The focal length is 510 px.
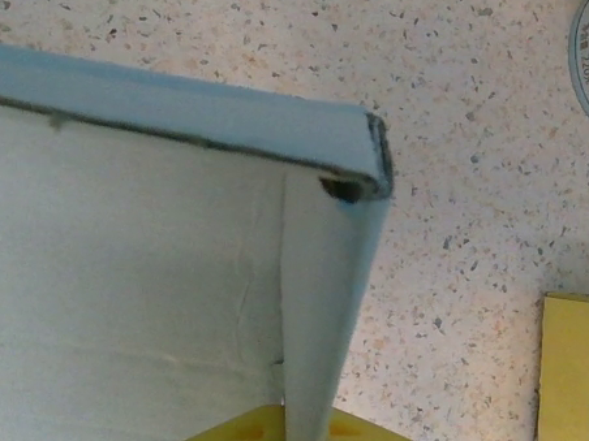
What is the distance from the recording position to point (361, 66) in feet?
0.63

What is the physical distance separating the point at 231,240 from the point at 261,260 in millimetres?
11

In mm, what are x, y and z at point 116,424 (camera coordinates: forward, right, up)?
(150, -54, -62)

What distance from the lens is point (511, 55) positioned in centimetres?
21.7

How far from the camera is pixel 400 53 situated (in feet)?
0.65

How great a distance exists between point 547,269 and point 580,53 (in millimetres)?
94

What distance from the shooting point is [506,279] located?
0.21m

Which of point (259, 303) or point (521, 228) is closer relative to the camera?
point (259, 303)

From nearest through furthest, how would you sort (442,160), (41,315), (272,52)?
(41,315) < (272,52) < (442,160)

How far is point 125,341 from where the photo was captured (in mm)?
149

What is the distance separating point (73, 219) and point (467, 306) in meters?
0.15

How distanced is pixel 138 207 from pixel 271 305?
49mm

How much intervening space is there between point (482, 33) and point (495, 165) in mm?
55

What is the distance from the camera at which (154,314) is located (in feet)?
0.49

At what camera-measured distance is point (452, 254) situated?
0.20m

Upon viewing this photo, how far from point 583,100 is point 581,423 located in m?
0.14

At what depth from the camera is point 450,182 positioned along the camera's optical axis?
205 millimetres

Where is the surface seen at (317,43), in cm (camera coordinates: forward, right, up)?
(18.8, 0.8, 6.4)

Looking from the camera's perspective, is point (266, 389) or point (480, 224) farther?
point (480, 224)

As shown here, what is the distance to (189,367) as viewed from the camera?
6.05 inches

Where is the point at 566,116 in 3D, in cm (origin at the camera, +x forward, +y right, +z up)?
(22.6, 11.9, 4.6)

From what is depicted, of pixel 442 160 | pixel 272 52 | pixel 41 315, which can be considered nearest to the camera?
pixel 41 315
